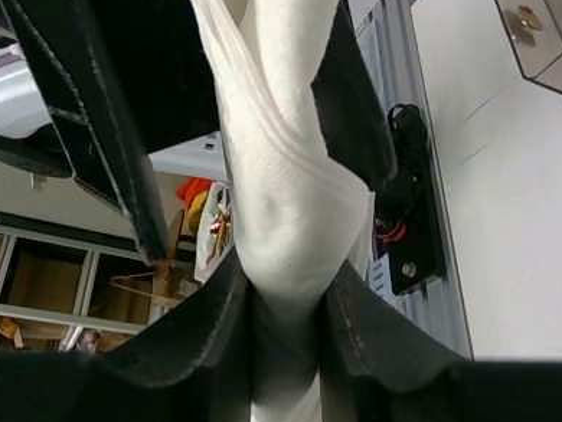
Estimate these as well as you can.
The straight-line distance between the point at (336, 298) and the twisted paper napkin located at (262, 120) is 3.4 centimeters.
The distance between the lens and the twisted paper napkin located at (262, 120) is 9.8 centimeters.
The point at (275, 352) has a depth from the camera of 11.6 centimeters.
Of the point at (336, 298) and the point at (205, 190), the shallower in depth is the point at (336, 298).
Measured from the camera, the point at (404, 137) is 57.4 centimeters away.
In this image, the depth of the point at (470, 331) is roughly 45.6 centimeters.
Seen from the camera, the point at (467, 291) lies at a depth of 46.7 centimeters.
The point at (451, 29) has a depth from the camera of 57.2 centimeters.
